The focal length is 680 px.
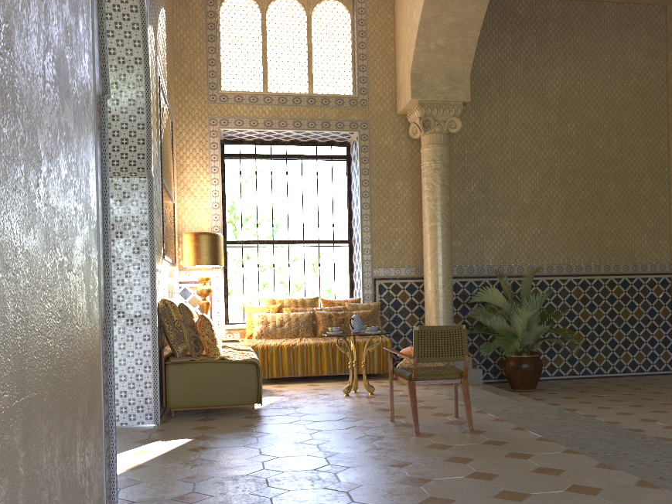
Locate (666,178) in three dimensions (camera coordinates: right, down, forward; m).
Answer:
(7.46, -1.67, 15.43)

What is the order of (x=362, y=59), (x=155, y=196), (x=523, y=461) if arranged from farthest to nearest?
(x=362, y=59) → (x=155, y=196) → (x=523, y=461)

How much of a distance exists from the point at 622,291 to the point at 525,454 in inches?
389

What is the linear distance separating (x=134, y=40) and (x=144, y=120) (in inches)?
36.9

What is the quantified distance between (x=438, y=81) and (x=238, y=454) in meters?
9.12

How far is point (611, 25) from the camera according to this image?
15.5m

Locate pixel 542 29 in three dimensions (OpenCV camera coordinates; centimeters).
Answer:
(450, -483, 1519)

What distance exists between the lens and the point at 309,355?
1254 centimetres

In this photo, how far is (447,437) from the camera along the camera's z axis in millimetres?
7248

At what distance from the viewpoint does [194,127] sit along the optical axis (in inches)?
545

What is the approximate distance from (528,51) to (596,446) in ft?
35.0

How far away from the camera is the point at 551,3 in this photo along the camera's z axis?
1527 centimetres

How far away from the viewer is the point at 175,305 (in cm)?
932

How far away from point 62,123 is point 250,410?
626 cm

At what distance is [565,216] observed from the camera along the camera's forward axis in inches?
590

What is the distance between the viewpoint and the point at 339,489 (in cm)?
538

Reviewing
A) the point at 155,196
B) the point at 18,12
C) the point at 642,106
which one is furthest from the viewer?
the point at 642,106

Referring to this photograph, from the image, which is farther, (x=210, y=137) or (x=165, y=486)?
(x=210, y=137)

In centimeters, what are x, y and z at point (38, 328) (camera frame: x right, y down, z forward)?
(-142, 37, 330)

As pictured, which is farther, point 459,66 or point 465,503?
point 459,66

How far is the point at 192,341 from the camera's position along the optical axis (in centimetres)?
922

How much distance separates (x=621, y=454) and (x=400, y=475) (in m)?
2.23

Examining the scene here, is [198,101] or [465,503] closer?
[465,503]
